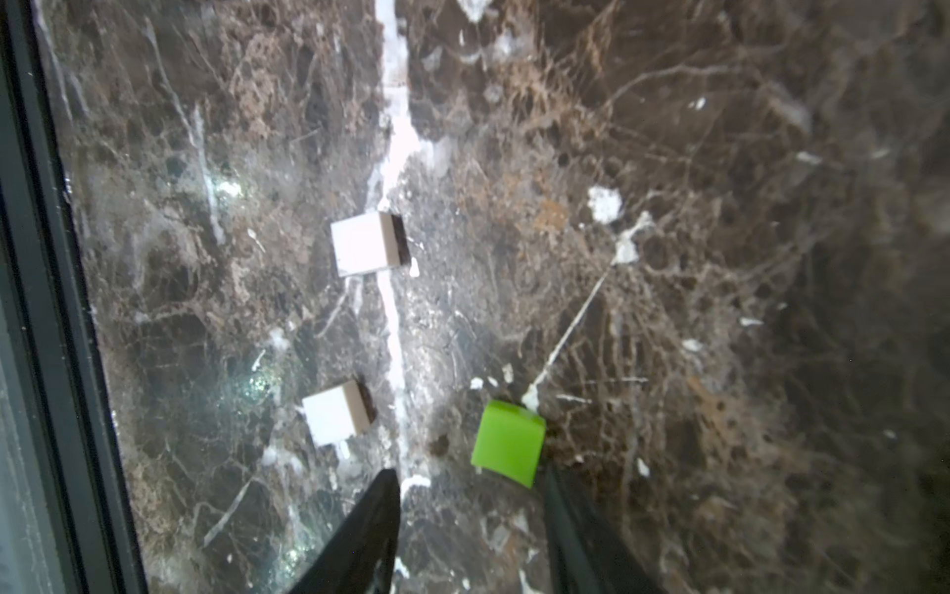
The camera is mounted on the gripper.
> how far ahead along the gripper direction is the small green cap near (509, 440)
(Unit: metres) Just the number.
0.005
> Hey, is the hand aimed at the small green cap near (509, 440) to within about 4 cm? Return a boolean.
True
